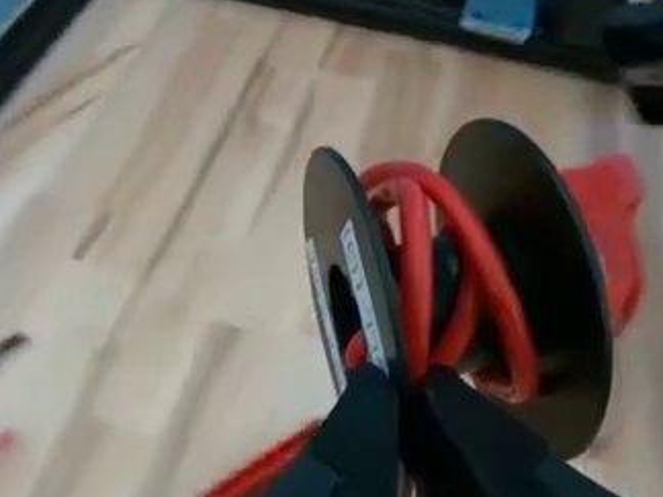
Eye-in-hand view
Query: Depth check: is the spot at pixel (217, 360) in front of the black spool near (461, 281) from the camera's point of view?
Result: No.
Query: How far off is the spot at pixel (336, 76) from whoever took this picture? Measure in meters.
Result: 0.483 meters.
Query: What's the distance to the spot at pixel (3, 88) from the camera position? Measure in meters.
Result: 0.442 meters.
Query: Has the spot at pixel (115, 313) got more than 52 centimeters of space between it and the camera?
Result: No.
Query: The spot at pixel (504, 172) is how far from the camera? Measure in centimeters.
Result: 13.5 centimeters.
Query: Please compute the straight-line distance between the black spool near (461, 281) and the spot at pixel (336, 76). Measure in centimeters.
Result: 38.5 centimeters.
